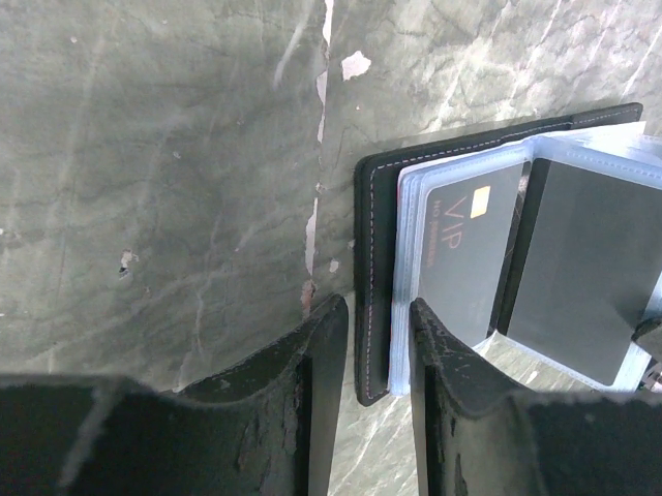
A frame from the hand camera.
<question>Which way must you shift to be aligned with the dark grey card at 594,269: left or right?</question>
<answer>Right</answer>
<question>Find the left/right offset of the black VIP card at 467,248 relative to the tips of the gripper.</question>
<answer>Right: 32 mm</answer>
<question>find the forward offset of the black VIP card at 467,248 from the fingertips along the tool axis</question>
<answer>About 23 mm</answer>
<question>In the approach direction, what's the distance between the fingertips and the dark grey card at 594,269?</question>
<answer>About 23 mm</answer>
